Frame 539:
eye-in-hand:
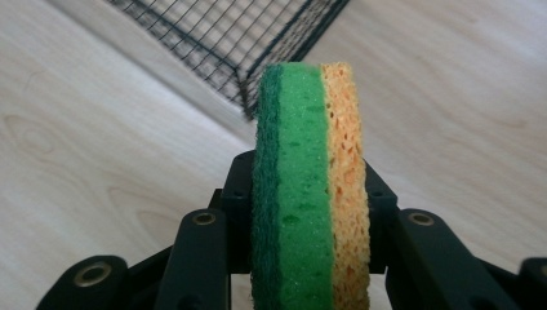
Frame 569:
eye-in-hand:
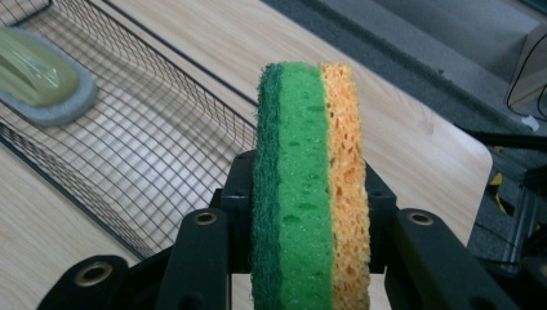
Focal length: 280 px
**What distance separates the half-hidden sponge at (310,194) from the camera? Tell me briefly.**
That's 2.6 inches.

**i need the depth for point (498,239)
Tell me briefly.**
It's roughly 38.9 inches from the lens.

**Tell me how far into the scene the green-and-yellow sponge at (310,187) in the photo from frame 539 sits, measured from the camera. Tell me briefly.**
Somewhere near 2.6 inches.

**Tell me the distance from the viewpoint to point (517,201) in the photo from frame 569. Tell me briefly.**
Estimated at 41.5 inches.

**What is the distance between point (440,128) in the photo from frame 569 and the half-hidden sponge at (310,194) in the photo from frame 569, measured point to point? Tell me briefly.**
My estimate is 15.7 inches.

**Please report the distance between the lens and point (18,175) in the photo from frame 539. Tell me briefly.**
I'd estimate 8.1 inches.

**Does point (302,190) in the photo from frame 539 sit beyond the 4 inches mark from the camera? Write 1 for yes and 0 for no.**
0

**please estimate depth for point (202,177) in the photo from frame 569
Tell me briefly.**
It's 12.2 inches away.

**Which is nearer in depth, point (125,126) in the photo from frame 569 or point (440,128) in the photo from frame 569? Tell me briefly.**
Point (125,126) in the photo from frame 569, I think.

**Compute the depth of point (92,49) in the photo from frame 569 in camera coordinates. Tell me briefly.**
Around 13.7 inches.

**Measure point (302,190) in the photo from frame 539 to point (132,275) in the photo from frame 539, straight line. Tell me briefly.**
Just about 1.7 inches.

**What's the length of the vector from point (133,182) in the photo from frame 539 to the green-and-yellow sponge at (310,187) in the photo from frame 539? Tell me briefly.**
It's about 7.1 inches.

